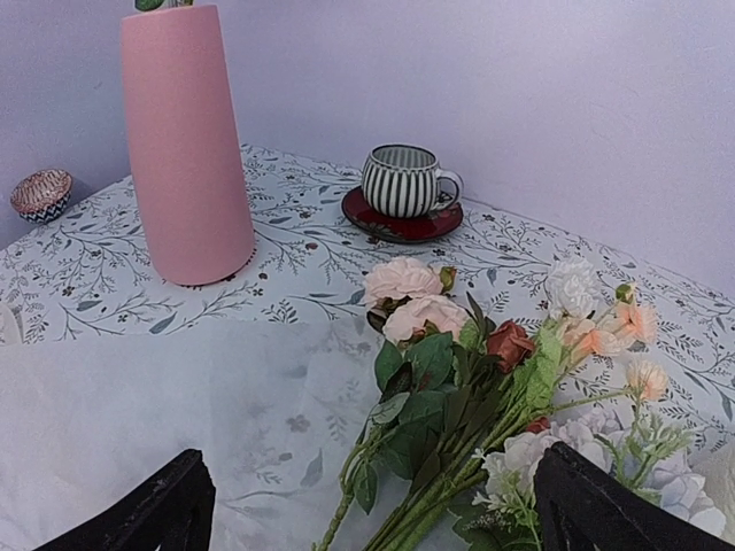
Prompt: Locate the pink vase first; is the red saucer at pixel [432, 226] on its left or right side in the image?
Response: right

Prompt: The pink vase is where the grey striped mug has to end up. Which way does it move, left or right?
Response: left

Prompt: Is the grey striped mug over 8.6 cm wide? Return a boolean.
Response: true

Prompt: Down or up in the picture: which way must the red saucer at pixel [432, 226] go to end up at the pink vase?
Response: up

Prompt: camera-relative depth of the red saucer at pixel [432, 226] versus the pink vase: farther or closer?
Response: farther

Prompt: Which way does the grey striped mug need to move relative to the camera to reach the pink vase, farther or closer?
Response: closer

